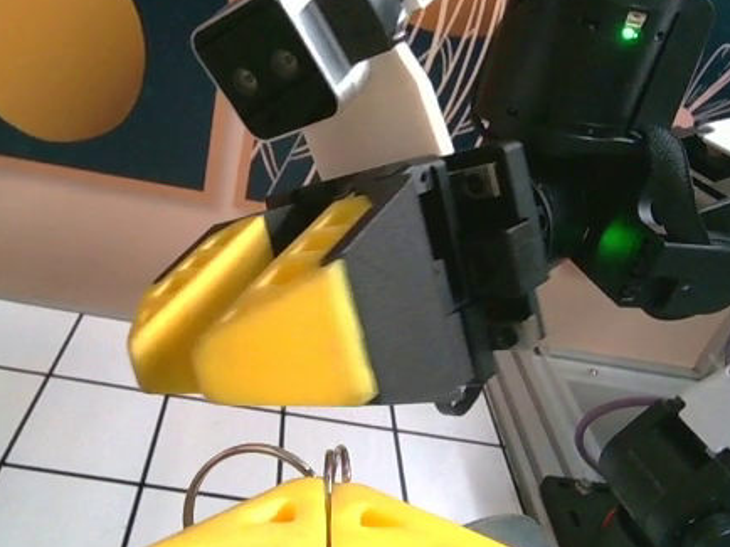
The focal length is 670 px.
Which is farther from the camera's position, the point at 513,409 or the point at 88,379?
the point at 513,409

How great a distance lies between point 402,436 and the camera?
0.590 m

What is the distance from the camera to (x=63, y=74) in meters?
0.593

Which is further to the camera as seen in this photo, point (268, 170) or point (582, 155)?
point (268, 170)

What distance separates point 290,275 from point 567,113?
0.127 m

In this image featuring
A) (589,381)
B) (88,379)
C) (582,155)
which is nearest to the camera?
(582,155)

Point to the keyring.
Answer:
[243,465]

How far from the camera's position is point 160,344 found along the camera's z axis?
17.0cm

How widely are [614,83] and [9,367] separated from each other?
1.673 feet

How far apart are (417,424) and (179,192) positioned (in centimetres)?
32.4

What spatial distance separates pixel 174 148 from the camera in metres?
0.636

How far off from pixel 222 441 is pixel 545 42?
40.7cm

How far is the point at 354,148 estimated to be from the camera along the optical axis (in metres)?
0.213

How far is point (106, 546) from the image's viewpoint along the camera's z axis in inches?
16.59

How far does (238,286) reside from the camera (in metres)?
0.192

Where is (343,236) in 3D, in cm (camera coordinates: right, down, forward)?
(-0.5, -0.9, 16.0)

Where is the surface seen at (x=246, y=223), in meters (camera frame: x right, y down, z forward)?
(-0.037, -0.016, 0.203)

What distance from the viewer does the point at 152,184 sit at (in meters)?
0.651
